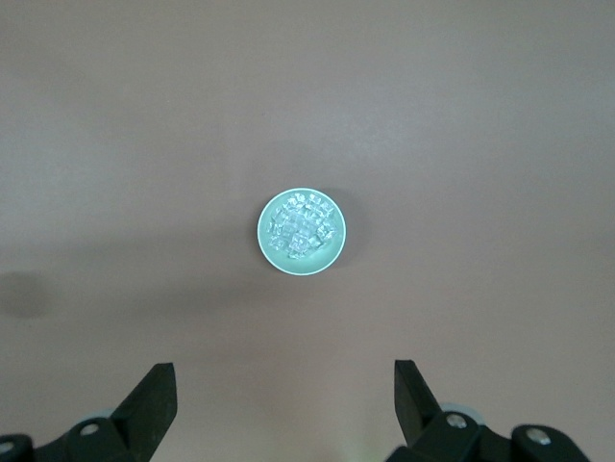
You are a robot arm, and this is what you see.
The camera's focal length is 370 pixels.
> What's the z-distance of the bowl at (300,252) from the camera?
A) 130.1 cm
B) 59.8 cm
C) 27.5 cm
B
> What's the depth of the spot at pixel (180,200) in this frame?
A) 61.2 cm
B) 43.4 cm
A
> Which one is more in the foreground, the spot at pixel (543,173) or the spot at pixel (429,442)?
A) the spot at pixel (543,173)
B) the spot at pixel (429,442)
B
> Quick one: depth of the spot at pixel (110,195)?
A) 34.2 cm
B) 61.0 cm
B
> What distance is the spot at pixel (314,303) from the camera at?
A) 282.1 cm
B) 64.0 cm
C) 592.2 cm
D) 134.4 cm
B
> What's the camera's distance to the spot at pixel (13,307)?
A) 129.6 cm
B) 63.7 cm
B
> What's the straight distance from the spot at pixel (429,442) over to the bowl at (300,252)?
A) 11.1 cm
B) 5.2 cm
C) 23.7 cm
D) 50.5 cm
D
